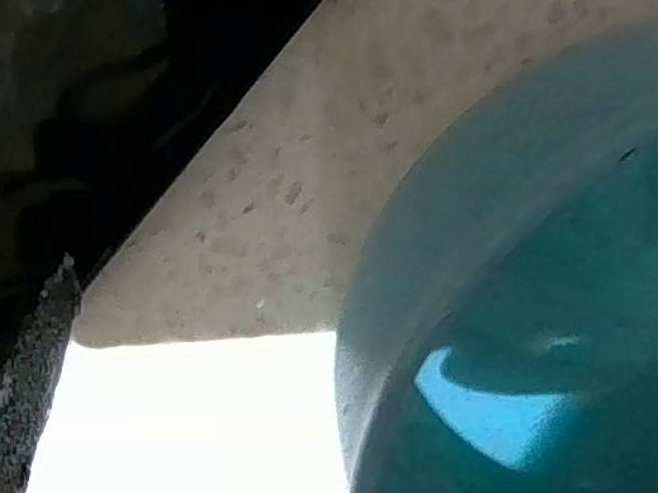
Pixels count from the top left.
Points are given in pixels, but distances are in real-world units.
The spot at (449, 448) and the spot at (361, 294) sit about four centimetres from each other.
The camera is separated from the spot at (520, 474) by sixteen centimetres.
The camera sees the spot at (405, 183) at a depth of thirteen centimetres.
